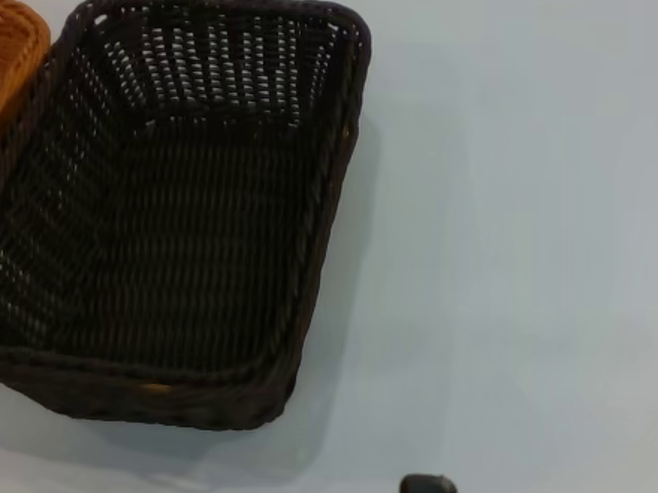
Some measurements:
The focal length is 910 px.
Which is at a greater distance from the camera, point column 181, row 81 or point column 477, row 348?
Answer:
point column 181, row 81
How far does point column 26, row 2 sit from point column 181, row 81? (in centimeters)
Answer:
19.1
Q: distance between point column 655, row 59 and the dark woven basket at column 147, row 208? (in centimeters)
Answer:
39.3
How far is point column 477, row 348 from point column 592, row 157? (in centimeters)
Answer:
17.9
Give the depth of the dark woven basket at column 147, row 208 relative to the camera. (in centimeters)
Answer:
62.0
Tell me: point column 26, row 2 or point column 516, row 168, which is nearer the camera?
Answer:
point column 516, row 168
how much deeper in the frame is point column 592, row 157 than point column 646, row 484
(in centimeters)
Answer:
14.7
